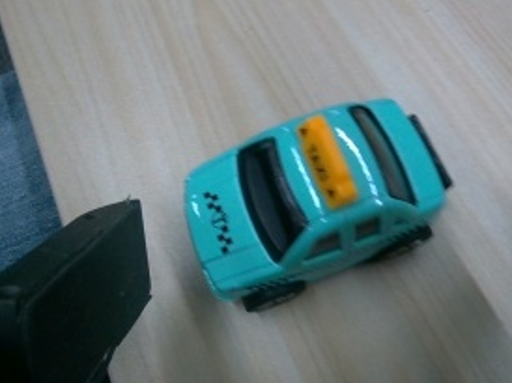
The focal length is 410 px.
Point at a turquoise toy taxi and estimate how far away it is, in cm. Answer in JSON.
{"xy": [320, 198], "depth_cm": 9.2}
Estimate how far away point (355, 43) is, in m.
0.144
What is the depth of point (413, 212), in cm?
9.5
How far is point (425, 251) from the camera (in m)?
0.116
